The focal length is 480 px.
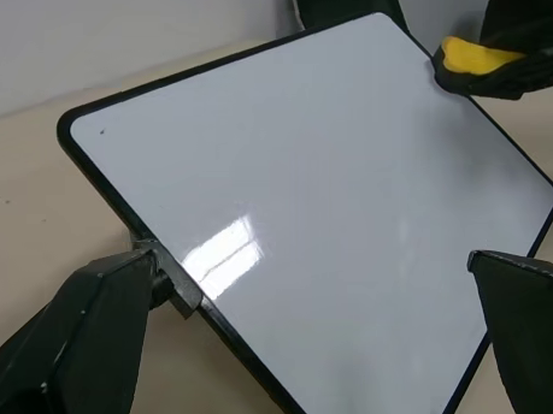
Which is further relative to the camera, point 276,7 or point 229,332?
point 276,7

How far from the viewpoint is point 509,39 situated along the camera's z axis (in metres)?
0.337

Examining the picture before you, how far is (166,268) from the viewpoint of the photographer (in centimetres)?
16.8

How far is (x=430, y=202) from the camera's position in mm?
262

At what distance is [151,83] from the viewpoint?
0.696 feet

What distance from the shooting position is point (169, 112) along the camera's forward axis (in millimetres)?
208

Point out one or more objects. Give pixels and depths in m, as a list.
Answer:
- small black knob (169, 285): 0.164 m

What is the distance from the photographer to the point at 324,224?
0.718 ft

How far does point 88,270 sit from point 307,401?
0.116m

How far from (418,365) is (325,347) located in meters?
0.045

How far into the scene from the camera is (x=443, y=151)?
0.295 metres

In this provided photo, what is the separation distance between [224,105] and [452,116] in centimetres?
17.1

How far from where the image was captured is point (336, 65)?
28.6 centimetres

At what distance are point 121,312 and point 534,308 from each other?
7.1 cm

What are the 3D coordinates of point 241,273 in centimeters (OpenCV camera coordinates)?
(-1.4, 2.6, 18.5)

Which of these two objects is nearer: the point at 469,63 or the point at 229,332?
the point at 229,332

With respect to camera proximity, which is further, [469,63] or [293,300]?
[469,63]

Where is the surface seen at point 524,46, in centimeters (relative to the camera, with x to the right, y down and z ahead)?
(17.1, -11.1, 32.8)
